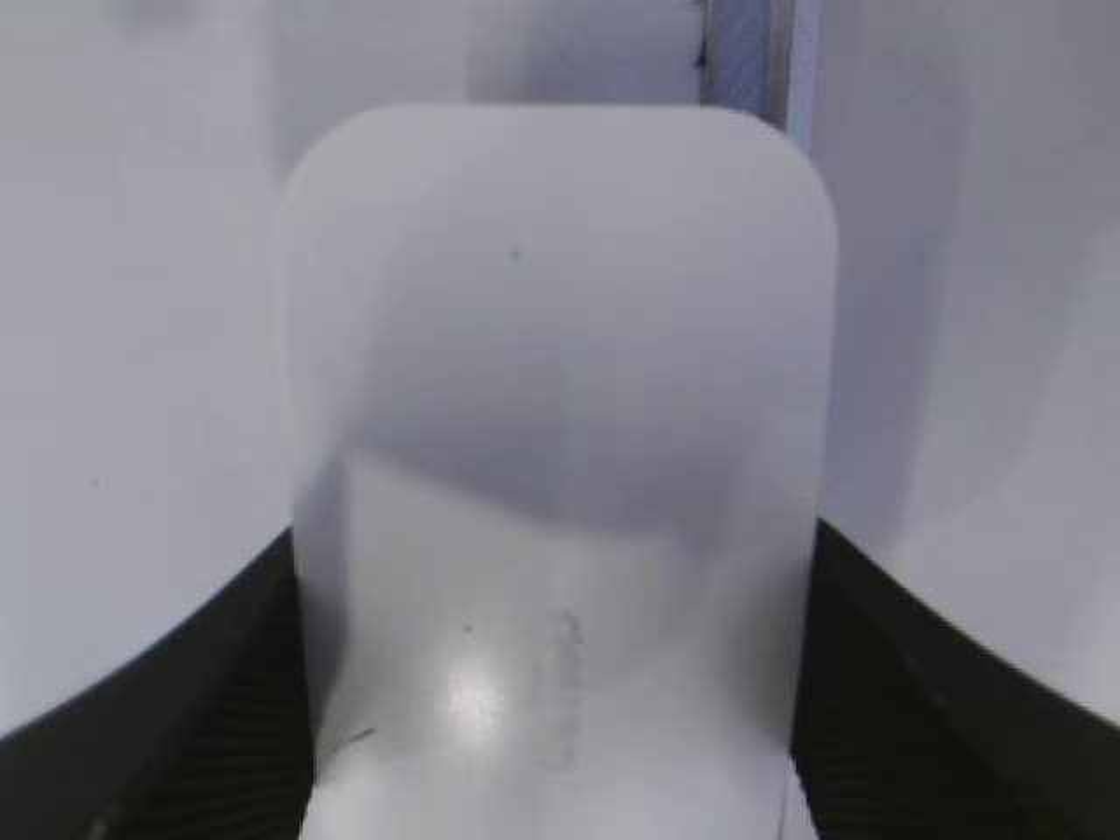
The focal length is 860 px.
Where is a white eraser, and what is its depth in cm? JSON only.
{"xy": [552, 350], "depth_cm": 9.5}
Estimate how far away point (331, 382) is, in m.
0.095
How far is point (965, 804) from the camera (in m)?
0.067
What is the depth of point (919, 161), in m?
0.150
